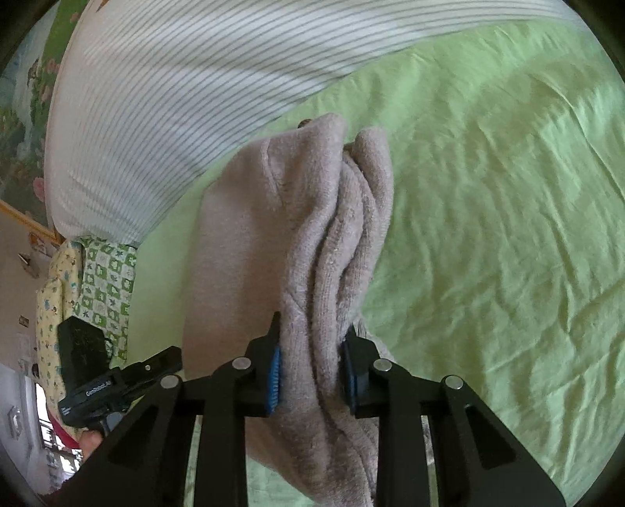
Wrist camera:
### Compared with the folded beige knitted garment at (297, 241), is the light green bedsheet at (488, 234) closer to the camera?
No.

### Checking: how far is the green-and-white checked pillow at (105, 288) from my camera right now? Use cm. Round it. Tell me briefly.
Approximately 49 cm.

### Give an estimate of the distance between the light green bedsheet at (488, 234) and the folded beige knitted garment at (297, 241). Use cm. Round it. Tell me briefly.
Estimated: 14 cm.

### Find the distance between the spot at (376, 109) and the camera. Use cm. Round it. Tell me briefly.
22 cm from the camera.

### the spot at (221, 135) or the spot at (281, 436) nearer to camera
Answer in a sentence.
It's the spot at (281, 436).

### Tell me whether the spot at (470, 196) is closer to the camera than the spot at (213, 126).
Yes.

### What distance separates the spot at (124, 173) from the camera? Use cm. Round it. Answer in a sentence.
It's 31 cm away.

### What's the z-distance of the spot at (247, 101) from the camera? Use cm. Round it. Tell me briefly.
Close to 25 cm.

